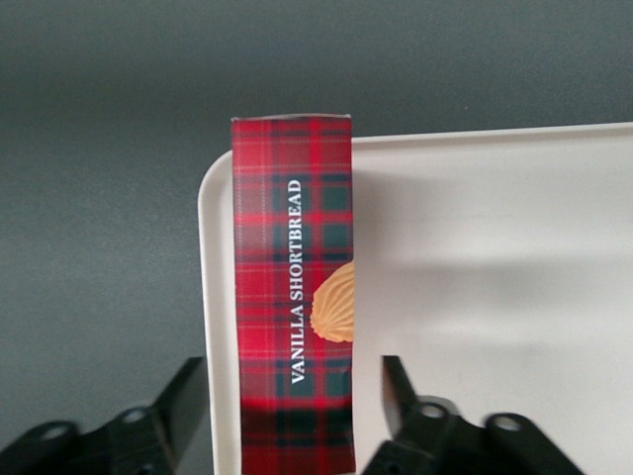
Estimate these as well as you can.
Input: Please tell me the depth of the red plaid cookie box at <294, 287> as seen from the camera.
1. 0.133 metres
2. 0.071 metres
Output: 1
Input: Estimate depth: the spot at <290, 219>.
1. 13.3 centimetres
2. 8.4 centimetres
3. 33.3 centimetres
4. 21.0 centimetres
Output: 1
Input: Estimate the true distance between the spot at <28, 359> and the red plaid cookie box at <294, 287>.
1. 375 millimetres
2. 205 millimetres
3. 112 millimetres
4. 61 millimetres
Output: 2
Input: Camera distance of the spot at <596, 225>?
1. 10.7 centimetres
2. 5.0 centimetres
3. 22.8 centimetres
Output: 3
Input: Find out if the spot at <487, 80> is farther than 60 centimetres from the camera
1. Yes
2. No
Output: 2
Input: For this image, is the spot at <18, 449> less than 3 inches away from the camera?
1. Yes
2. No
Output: 2
